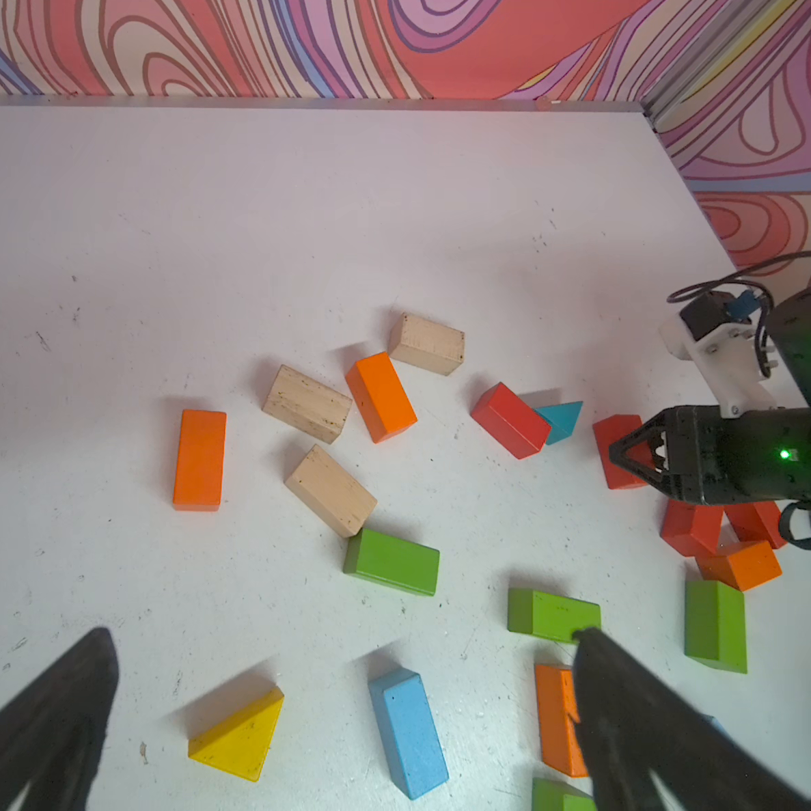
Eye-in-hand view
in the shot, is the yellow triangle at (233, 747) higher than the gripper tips No.
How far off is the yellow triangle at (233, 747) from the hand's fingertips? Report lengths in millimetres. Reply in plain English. Straight-line range from the fingertips to the yellow triangle at (233, 747): 219 millimetres.
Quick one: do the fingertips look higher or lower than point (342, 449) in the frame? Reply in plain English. In the frame, the fingertips appear lower than point (342, 449).
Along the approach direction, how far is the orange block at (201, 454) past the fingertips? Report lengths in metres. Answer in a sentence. The approach depth from the fingertips to the orange block at (201, 454) is about 0.19 metres.
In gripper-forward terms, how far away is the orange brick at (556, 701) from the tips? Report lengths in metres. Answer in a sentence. In the pointing direction, the distance still to close between the jaws and the orange brick at (556, 701) is 0.14 metres.
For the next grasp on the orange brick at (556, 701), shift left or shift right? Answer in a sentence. In the photo, the orange brick at (556, 701) is found to the right of the gripper.
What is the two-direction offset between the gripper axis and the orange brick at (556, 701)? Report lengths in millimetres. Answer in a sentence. In the gripper's frame, pointing the fingers straight at the orange brick at (556, 701) calls for a shift of 155 millimetres to the right and 241 millimetres down.
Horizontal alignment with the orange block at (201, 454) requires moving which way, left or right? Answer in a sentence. Horizontally, the orange block at (201, 454) is offset from the gripper to the left.
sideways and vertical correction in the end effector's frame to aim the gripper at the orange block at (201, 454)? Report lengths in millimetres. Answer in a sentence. The alignment correction needed for the orange block at (201, 454) in the end effector's frame is 90 millimetres to the left and 82 millimetres down.
